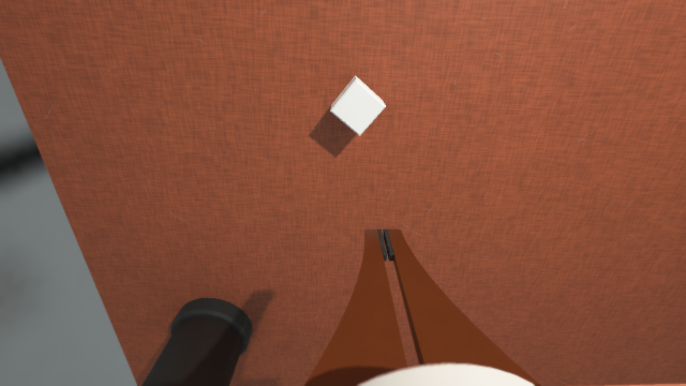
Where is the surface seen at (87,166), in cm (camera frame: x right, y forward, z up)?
(-23.5, 27.9, 2.4)

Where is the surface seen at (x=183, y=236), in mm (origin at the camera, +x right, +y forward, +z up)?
(-164, 312, -45)

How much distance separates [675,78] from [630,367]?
1.215 feet

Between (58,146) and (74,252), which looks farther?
(74,252)

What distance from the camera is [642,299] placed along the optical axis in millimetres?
343

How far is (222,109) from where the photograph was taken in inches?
10.02

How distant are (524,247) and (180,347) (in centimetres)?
36.1

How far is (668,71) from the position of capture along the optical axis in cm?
23.7

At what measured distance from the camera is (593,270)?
1.068ft

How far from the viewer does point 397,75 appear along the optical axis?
241mm

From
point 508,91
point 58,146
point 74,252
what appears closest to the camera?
point 508,91

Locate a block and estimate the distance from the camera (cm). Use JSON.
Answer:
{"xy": [357, 105], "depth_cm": 22.3}

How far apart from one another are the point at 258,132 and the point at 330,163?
68mm

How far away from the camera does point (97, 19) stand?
0.226 m

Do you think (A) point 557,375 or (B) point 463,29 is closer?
(B) point 463,29

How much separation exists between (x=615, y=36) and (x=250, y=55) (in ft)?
0.908

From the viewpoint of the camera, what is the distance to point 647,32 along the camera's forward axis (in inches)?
8.89

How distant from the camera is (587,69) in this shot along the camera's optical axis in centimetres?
23.7
